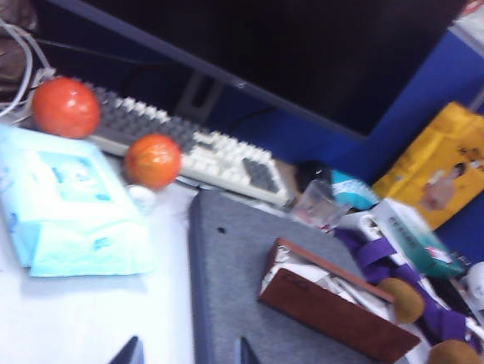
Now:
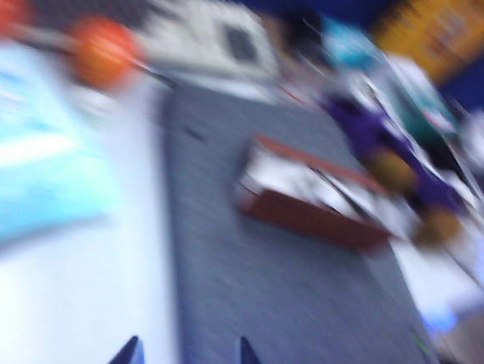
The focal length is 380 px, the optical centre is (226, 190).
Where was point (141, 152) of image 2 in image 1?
[174, 239]
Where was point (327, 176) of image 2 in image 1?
[340, 279]
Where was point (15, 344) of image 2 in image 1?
out of view
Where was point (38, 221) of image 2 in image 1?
[86, 267]
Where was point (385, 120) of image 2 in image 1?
[391, 251]
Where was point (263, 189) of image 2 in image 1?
[283, 271]
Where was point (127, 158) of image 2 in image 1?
[162, 242]
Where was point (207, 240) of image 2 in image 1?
[228, 314]
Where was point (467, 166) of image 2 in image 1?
[475, 305]
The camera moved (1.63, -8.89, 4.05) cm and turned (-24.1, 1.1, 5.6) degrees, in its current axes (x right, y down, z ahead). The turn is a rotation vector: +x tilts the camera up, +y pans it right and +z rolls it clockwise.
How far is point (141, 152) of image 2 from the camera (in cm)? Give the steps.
In image 1: (174, 239)
Lens distortion: small
Without the rotation = (174, 239) rotated by (24.1, -1.1, -5.6) degrees = (162, 81)
Parallax in y = 81 - 152 = -71 px
Pixels from centre = 81 - 190 = -109 px
Depth = (focal length * move down - pixels from centre * move ahead) / parallax = (380 * (-8.89) - (-109) * 4.05) / (-71) = (-3378.2 - (-441.45)) / (-71) = -2936.75 / (-71) = 41.4 cm
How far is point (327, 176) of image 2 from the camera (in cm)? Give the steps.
In image 1: (340, 279)
Lens distortion: small
Without the rotation = (340, 279) rotated by (24.1, -1.1, -5.6) degrees = (332, 106)
Parallax in y = 106 - 176 = -70 px
Pixels from centre = 106 - 190 = -84 px
Depth = (focal length * move down - pixels from centre * move ahead) / parallax = (380 * (-8.89) - (-84) * 4.05) / (-70) = (-3378.2 - (-340.2)) / (-70) = -3038 / (-70) = 43.4 cm
